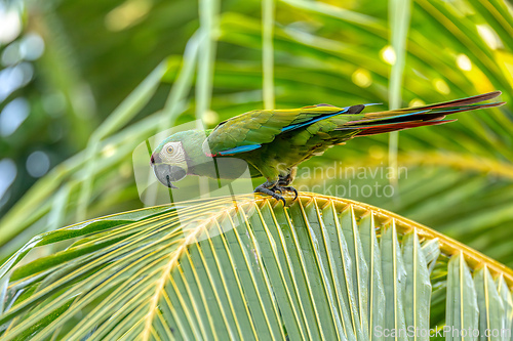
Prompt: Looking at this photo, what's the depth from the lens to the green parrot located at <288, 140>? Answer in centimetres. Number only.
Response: 88.7

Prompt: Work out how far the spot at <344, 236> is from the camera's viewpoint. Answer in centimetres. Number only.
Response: 70.6

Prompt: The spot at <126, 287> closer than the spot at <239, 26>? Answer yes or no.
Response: Yes

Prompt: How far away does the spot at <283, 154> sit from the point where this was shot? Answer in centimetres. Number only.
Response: 89.5

